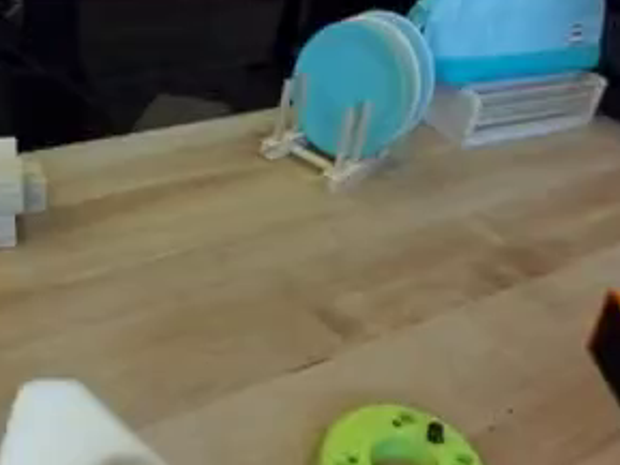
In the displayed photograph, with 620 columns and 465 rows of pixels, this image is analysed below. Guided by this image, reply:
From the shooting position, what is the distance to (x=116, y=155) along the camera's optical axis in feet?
2.19

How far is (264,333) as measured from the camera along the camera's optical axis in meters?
0.51

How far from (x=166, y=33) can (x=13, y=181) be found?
112.95 inches

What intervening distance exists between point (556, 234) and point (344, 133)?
196mm

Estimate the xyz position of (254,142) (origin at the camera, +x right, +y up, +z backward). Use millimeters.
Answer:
(-53, 83, -725)

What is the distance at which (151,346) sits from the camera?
48.1 centimetres

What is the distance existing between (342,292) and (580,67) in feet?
1.41

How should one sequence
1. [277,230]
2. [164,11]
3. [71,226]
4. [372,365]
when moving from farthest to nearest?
1. [164,11]
2. [277,230]
3. [71,226]
4. [372,365]

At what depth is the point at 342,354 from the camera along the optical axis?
1.658 ft

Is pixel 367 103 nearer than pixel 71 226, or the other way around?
pixel 71 226

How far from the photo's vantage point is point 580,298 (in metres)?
0.60

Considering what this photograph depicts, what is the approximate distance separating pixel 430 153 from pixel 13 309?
1.414 ft

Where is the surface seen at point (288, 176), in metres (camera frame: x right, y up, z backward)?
(-0.020, 0.048, -0.683)

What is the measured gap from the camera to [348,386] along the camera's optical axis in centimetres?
48.2

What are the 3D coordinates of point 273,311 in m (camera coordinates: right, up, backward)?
(-0.025, -0.054, -0.530)

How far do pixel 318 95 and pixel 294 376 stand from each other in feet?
1.00

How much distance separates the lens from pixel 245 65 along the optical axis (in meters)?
3.08

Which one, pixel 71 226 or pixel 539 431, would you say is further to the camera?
pixel 71 226

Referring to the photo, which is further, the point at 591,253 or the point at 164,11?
the point at 164,11

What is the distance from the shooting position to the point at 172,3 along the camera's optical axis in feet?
11.56

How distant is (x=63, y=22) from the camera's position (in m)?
1.55

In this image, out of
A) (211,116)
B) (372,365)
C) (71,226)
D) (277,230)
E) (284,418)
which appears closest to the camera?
(284,418)

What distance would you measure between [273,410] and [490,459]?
127 millimetres
